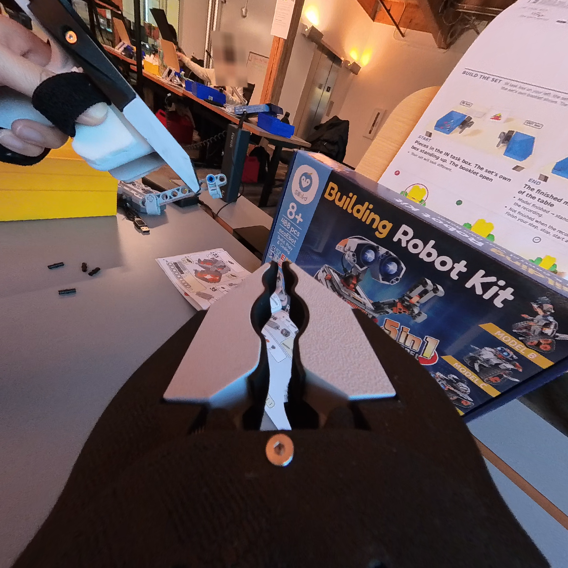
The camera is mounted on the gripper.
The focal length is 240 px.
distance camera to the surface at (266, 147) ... 3.221m
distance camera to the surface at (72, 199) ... 0.387m
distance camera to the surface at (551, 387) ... 1.734m
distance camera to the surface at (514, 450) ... 0.331m
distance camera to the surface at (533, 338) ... 0.180m
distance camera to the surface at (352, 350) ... 0.078m
